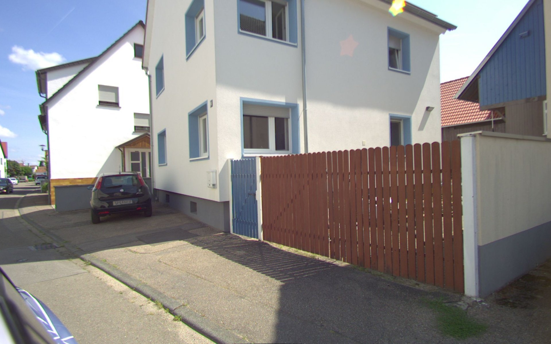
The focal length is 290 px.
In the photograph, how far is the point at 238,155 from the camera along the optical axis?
262 inches

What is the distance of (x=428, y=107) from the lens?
10.7 m

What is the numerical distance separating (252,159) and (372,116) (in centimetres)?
503

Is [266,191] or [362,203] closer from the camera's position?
[362,203]

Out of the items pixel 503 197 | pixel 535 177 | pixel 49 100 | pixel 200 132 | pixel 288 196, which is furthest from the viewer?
pixel 49 100

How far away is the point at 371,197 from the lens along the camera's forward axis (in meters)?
3.86

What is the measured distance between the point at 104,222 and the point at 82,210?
12.1ft

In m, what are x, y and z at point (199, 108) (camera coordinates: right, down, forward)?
(-1.99, -1.69, 7.96)

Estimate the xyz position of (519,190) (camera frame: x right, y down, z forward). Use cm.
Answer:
(292, 22, 336)

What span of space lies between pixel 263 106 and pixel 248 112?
1.32ft

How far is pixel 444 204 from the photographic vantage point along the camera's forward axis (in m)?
3.17

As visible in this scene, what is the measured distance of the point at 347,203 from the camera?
160 inches

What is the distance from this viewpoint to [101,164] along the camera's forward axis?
1595 centimetres

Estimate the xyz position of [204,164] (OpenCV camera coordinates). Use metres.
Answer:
(-1.67, -0.17, 7.17)

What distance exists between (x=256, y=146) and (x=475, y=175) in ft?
16.7

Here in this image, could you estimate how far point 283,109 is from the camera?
7713 mm

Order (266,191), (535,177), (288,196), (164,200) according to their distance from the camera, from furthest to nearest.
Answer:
(164,200), (266,191), (288,196), (535,177)

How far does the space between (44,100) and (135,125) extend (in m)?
4.41

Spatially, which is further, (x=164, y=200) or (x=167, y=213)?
(x=164, y=200)

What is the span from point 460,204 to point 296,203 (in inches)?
96.5

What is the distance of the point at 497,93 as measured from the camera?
529 inches

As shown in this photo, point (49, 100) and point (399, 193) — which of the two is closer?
point (399, 193)

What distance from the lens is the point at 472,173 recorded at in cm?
296
